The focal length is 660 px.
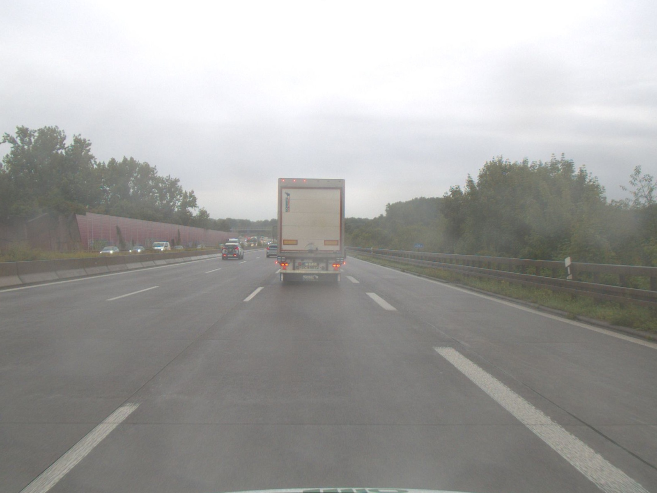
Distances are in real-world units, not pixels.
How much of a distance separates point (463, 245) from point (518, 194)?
4406 mm

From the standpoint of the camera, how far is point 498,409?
253 inches

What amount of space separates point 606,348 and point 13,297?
15.5 metres

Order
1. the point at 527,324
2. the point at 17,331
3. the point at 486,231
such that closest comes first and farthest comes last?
1. the point at 17,331
2. the point at 527,324
3. the point at 486,231

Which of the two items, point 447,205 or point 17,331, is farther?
point 447,205

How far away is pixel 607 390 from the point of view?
7.18m

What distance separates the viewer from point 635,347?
10572 millimetres

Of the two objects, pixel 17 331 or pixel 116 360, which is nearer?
pixel 116 360

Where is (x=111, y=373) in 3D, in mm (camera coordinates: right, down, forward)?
(-2583, 1433, 7851)

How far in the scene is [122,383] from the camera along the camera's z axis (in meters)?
7.32

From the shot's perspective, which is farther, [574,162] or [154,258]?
[154,258]

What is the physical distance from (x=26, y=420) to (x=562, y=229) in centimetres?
2747

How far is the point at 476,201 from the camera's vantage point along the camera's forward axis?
143 feet

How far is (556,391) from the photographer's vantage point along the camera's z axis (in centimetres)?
715

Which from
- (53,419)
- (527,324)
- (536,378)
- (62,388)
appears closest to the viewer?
(53,419)

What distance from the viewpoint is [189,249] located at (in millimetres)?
60761

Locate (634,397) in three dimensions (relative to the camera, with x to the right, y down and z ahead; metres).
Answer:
(3.16, 1.49, 6.89)

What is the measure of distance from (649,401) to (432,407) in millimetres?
2294

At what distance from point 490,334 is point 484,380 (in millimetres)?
4260

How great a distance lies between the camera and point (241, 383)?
731cm

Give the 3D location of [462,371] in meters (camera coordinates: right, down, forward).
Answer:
(1.66, 1.47, 8.23)

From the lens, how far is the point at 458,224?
49604 millimetres

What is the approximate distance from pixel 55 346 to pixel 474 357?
6110mm
